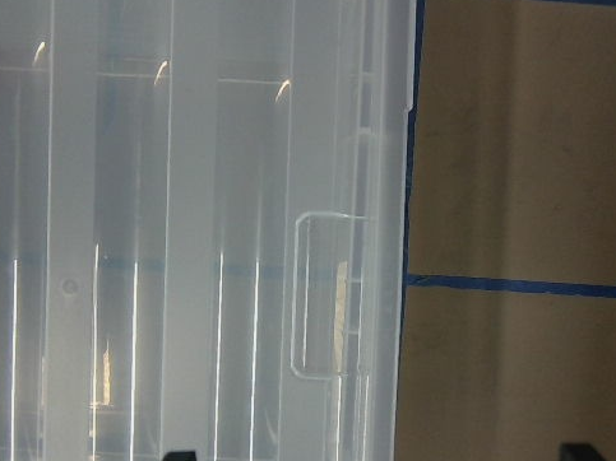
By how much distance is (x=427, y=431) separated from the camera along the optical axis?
479mm

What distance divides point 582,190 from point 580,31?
12.8 centimetres

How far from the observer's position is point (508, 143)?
1.560 ft

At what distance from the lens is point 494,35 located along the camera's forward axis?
475 millimetres

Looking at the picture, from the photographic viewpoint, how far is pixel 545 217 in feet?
1.561

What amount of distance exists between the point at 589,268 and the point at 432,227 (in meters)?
0.133

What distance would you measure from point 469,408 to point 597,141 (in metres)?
0.241

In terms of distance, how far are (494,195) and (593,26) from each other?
0.158 m

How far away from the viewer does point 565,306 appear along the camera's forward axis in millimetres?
476

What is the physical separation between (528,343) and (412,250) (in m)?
0.122

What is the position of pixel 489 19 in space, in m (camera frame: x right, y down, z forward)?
(0.145, -0.169, 0.475)

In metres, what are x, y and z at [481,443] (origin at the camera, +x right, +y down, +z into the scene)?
(0.143, 0.176, 0.478)

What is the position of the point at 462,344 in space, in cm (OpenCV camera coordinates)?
(12.6, 9.3, 47.8)

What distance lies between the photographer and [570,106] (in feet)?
1.557

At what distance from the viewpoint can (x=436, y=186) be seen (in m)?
0.477

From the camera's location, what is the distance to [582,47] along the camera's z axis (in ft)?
1.555

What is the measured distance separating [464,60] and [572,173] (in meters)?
0.126

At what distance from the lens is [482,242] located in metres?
0.477
